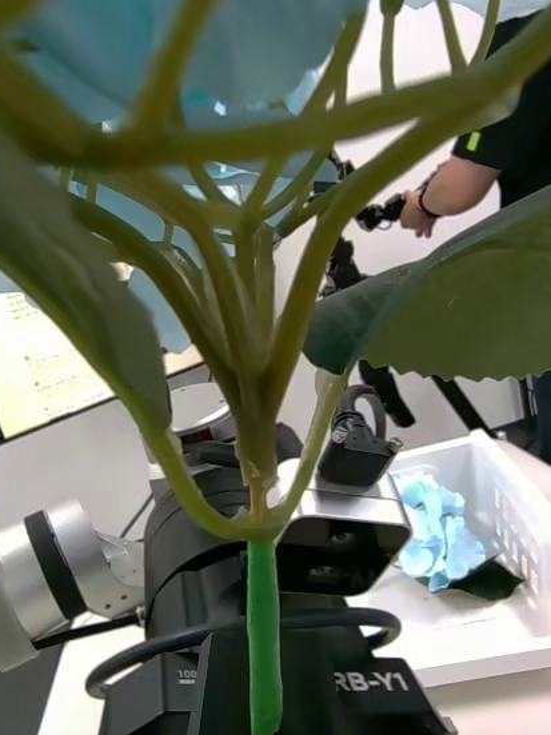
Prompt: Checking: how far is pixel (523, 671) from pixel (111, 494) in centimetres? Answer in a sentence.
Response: The actual distance between pixel (523, 671) and pixel (111, 494) is close to 177.1 centimeters.

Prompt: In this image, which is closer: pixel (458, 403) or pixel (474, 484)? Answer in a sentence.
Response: Weighing pixel (458, 403) against pixel (474, 484) for camera distance, the nearer is pixel (474, 484).

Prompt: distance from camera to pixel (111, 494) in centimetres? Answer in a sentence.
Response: The distance from the camera to pixel (111, 494) comes out to 200.1 centimeters.

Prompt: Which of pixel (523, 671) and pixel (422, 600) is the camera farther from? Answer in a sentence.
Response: Of pixel (523, 671) and pixel (422, 600), the more remote from the camera is pixel (422, 600).

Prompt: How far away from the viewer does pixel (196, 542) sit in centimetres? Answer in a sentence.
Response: Pixel (196, 542) is at a depth of 22.2 centimeters.

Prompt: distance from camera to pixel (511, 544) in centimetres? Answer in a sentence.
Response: Pixel (511, 544) has a depth from the camera of 58.1 centimeters.

